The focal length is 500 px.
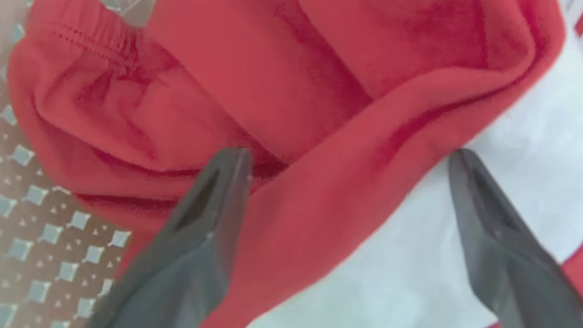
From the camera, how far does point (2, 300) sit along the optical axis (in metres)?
0.129

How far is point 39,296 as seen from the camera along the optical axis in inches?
5.55

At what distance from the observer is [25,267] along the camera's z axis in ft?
0.459

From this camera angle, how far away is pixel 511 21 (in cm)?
9.3

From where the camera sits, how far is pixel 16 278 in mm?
136

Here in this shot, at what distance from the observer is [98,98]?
0.482 feet

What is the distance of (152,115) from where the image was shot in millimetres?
138

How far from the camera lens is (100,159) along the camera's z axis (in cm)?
14.5

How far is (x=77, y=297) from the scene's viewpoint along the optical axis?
0.504 ft
